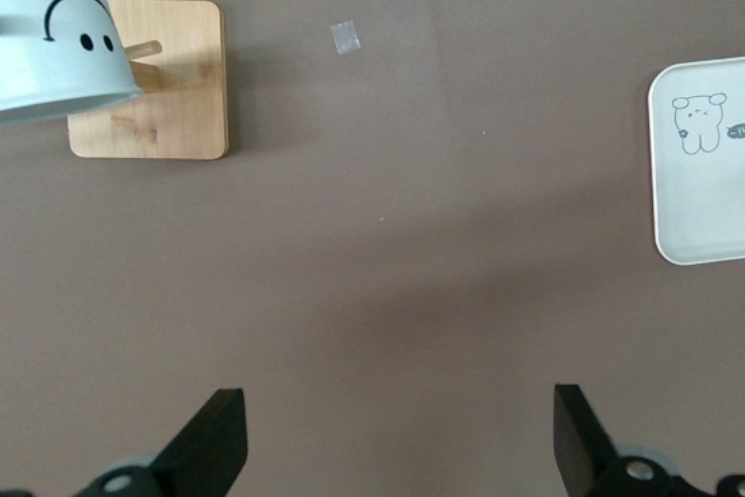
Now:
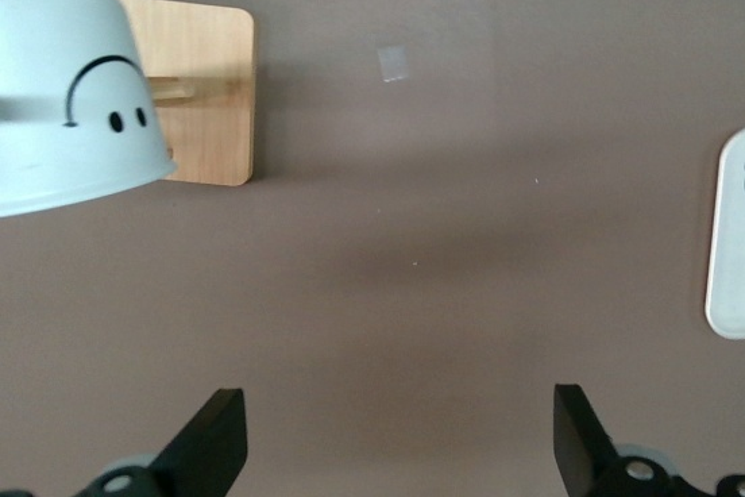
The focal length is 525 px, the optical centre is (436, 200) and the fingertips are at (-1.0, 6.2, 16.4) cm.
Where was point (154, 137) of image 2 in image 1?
[120, 61]
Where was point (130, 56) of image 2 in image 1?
out of view
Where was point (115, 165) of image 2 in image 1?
[87, 76]
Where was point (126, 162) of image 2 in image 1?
[96, 75]
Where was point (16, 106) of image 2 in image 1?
[6, 22]
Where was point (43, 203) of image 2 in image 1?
[29, 99]
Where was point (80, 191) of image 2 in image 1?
[58, 91]
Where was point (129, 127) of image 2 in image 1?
[98, 48]
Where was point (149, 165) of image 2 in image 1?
[116, 80]
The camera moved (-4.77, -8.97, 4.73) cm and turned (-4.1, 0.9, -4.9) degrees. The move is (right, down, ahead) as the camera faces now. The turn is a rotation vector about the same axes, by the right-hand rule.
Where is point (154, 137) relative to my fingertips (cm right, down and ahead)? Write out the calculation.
In image 1: (120, 61)
Lens distortion: small
Without the rotation = (120, 61) rotated by (4.1, -0.9, 4.9) degrees = (116, -10)
Shift in y = -10 - 137 = -147 px
Pixels from centre = -10 - 200 = -210 px
Depth = (focal length × move down - pixels from centre × move ahead) / shift = (525 × (-8.97) - (-210) × 4.73) / (-147) = (-4709.25 - (-993.3)) / (-147) = -3715.95 / (-147) = 25.3 cm
Right of the camera = (x - centre x) × depth / focal length = (154 - 436) × 25.3 / 525 = -13.6 cm
Down from the camera = (y - centre y) × depth / focal length = (137 - 200) × 25.3 / 525 = -3.0 cm
Offset = (right, down, depth) - fingertips = (-13.6, -3.0, 25.3) - (-1.0, 6.2, 16.4) = (-12.6, -9.2, 8.9) cm
Between the fingers? no
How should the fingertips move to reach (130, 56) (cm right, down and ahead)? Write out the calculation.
In image 1: out of view, so can't triangulate
Depth by eye ≈ 24.0 cm
Right of the camera ≈ -14.2 cm
Down from the camera ≈ -6.7 cm
Offset = (right, down, depth) - fingertips = (-14.2, -6.7, 24.0) - (-1.0, 6.2, 16.4) = (-13.2, -12.9, 7.6) cm
Between the fingers? no
